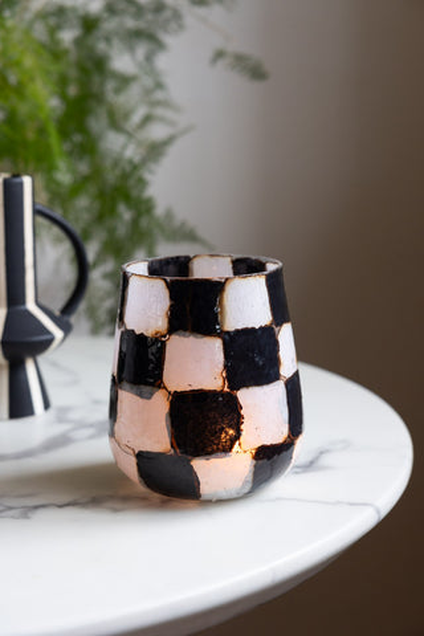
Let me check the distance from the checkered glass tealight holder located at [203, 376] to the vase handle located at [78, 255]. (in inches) Roughly 11.5 in in a straight line.
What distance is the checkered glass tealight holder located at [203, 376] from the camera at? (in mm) The camera is 648 mm from the checkered glass tealight holder located at [203, 376].
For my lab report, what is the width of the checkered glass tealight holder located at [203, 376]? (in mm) Somewhere near 96 mm.
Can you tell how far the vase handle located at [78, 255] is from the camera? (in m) Approximately 0.913 m.
